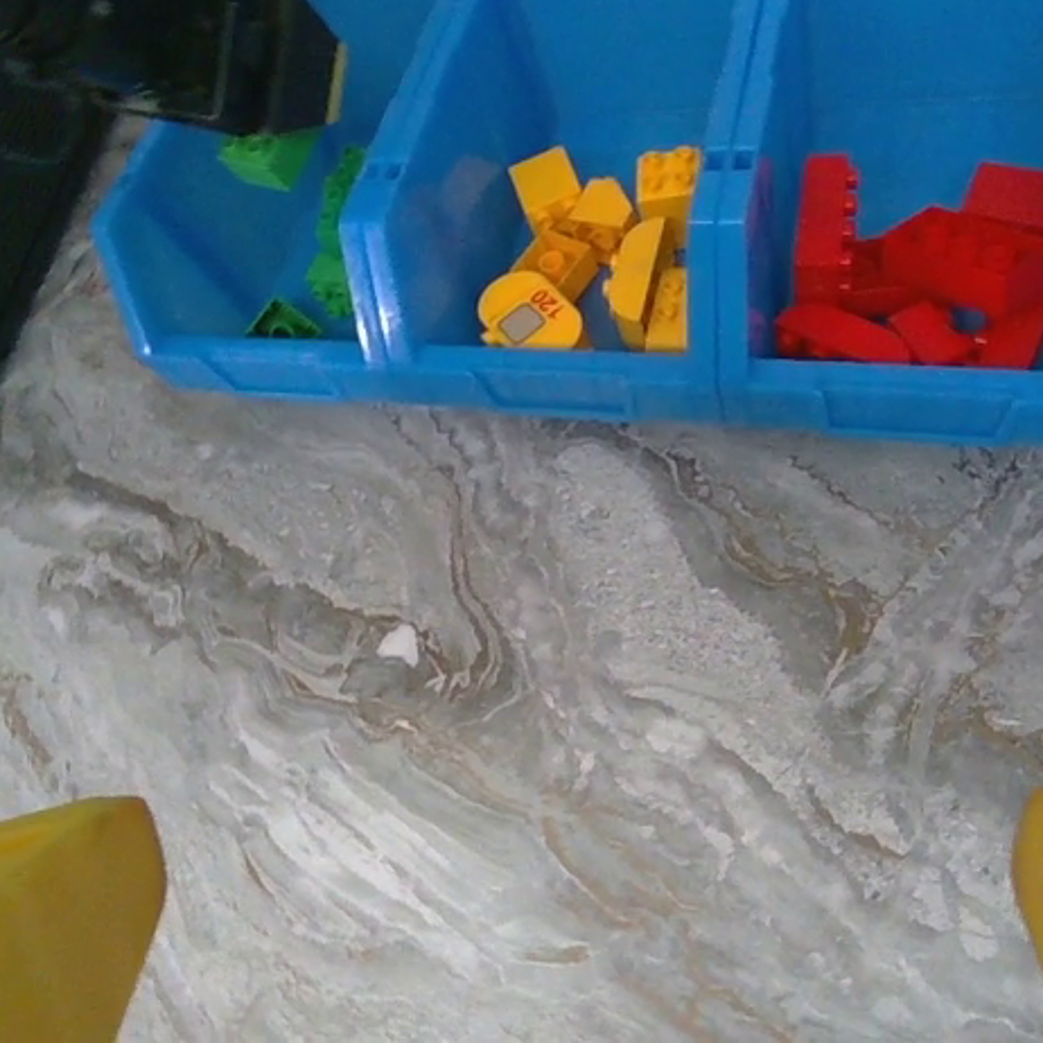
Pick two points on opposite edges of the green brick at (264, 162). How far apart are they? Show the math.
Real size ≈ 3.9 cm
Opposite edges: (227, 166), (308, 159)
Size in pixels = √((308 − 227)² + (166 − 159)²) = 81 px
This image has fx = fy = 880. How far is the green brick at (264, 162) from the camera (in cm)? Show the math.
Depth = focal length × real size / size in pixels = 880 × 3.9 / 81 = 42.4 cm
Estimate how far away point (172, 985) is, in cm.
36.0
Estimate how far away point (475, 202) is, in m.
0.447
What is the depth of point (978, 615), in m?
0.348
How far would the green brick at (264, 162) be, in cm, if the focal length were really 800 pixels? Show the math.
Depth = focal length × real size / size in pixels = 800 × 3.9 / 81 = 38.5 cm
